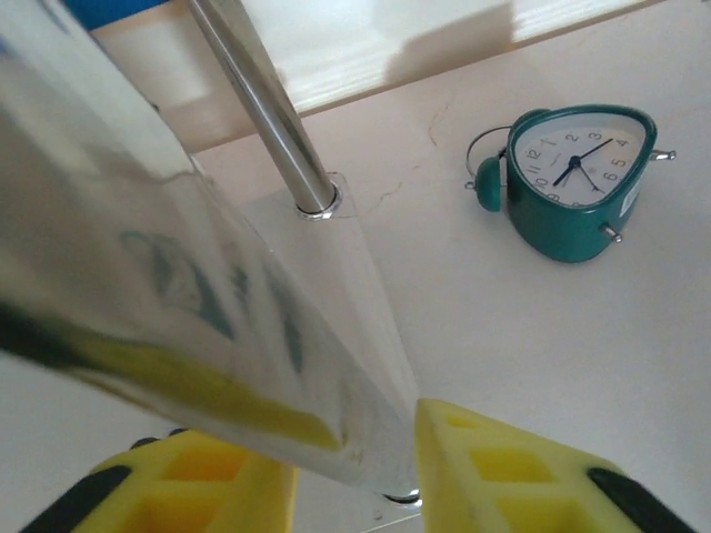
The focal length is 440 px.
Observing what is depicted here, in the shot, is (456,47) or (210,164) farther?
(210,164)

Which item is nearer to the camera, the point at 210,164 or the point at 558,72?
the point at 558,72

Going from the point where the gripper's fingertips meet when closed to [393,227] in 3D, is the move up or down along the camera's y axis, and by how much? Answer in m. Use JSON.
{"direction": "up", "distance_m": 0.063}

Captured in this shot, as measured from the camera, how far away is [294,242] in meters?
0.262

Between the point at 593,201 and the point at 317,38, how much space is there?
25.3cm

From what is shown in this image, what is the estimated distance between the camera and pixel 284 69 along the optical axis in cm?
37.8

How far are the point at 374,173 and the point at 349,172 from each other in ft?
0.073

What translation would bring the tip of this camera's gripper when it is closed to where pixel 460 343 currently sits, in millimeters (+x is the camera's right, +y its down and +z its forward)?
(66, 15, 179)

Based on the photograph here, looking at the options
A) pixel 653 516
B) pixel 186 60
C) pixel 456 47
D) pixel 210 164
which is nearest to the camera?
pixel 653 516

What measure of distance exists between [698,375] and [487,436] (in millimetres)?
231

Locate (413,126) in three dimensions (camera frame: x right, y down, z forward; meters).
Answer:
(0.051, -0.119, 0.370)

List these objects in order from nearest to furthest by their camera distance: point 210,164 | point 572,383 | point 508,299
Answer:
point 572,383 < point 508,299 < point 210,164

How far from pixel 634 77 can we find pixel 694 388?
9.50 inches

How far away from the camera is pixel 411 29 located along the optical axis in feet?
1.200

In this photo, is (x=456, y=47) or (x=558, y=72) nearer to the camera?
(x=558, y=72)

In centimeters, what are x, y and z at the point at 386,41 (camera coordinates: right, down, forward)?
(2.8, -19.3, 37.2)

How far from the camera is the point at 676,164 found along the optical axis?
0.294m

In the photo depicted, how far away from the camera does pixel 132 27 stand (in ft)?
1.077

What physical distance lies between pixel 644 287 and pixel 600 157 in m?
0.084

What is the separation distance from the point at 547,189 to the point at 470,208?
0.071 metres

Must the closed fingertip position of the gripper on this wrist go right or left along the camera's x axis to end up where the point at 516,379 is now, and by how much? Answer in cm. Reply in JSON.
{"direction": "right", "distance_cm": 9.4}

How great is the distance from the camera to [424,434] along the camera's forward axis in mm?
82

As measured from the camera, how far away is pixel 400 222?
0.327 meters

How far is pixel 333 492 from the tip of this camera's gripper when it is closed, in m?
0.118

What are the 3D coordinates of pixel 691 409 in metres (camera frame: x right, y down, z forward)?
(0.178, 0.075, 0.227)

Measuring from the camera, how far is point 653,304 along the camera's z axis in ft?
0.839

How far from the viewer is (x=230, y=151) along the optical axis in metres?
0.413
